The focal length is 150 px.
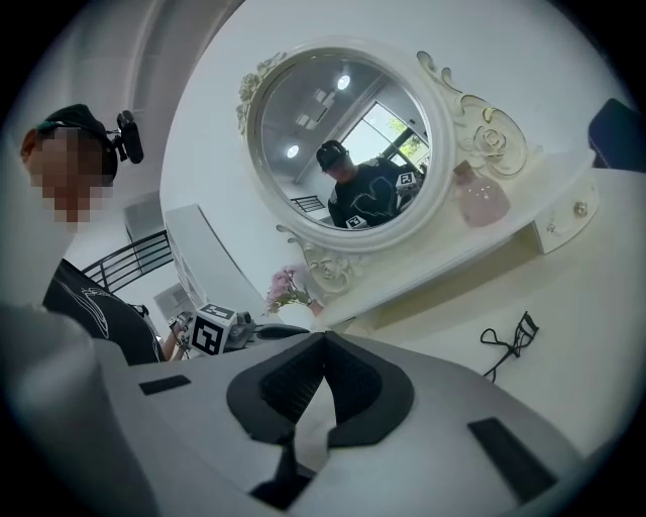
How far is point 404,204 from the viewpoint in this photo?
1.035 ft

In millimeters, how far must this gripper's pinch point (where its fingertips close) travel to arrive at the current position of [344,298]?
363

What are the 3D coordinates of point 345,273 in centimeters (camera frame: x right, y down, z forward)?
(6.5, 4.5, 45.0)

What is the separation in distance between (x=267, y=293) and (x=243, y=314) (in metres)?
0.270

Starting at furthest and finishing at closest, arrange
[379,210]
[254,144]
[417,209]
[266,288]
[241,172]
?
[266,288] > [241,172] > [254,144] > [379,210] > [417,209]

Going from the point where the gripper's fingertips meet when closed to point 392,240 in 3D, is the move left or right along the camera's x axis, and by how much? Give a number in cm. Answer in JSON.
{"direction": "right", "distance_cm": 16.4}

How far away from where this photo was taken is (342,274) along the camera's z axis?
1.482ft

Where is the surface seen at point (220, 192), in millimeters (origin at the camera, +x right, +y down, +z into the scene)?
(-544, -347, 682)

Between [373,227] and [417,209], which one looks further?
[373,227]

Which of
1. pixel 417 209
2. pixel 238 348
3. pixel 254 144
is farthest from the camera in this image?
pixel 254 144

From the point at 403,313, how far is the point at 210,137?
1.127 meters

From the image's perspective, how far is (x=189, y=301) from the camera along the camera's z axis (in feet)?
7.098

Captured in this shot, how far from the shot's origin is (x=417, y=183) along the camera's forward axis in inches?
11.25

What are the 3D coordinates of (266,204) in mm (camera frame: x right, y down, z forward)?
(-192, -181, 484)

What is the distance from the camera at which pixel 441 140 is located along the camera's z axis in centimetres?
20.2

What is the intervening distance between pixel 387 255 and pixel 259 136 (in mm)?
575

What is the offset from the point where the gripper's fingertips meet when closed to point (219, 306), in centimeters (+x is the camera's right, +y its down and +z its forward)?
(-18.9, 3.8, 14.2)

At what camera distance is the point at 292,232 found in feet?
1.582

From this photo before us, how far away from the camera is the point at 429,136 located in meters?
0.224

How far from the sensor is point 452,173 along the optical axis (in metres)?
0.216

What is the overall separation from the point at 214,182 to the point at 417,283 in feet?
3.251

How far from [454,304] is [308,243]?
401 mm

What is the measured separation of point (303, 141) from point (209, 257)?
32.62 inches

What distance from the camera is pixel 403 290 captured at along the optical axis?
0.851 feet

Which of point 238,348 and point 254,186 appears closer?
point 238,348

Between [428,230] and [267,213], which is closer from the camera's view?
[428,230]

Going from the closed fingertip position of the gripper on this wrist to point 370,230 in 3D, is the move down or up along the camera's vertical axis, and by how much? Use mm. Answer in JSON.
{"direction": "up", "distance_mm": 121}
